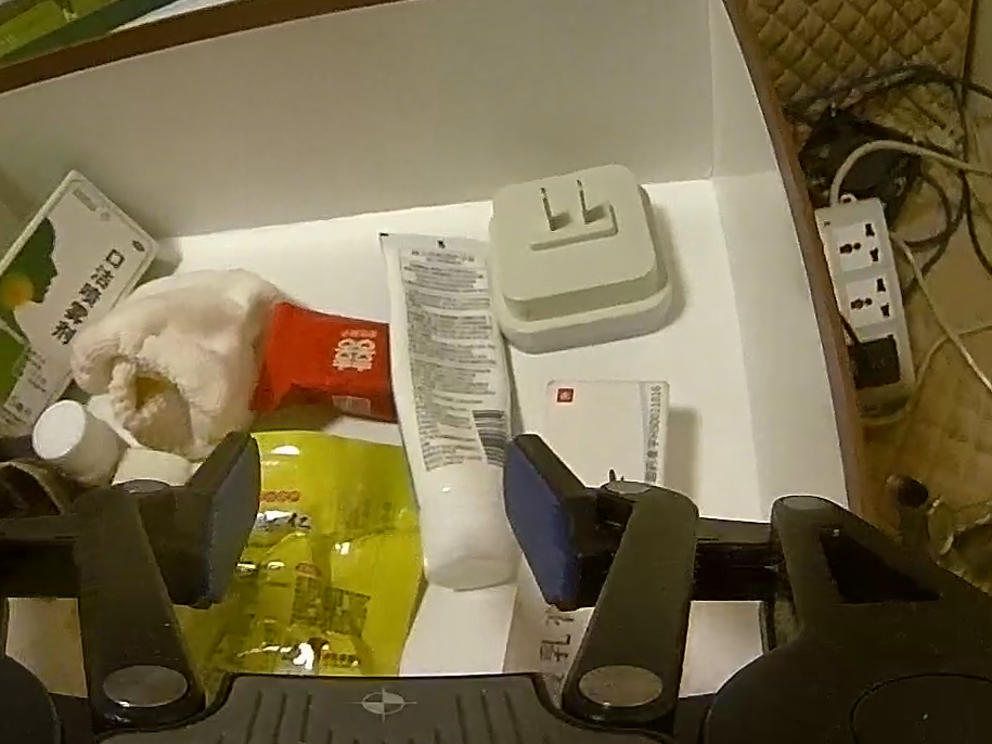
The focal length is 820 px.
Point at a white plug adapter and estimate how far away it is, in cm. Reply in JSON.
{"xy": [579, 273], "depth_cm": 27.5}
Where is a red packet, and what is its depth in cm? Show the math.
Pixel: (320, 357)
Endpoints: (263, 356), (388, 365)
Size in pixels = √((388 − 263)² + (365 − 356)²) = 125 px
Physical size ≈ 4.6 cm
Distance = focal length × physical size ÷ size in pixels = 820 × 4.6 ÷ 125 = 30.2 cm
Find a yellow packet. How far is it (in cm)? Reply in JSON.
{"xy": [326, 581], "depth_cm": 24.3}
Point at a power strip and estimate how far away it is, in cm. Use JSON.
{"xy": [857, 229], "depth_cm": 54.2}
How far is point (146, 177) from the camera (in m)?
0.36
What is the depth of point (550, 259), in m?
0.28
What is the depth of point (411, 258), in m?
0.31
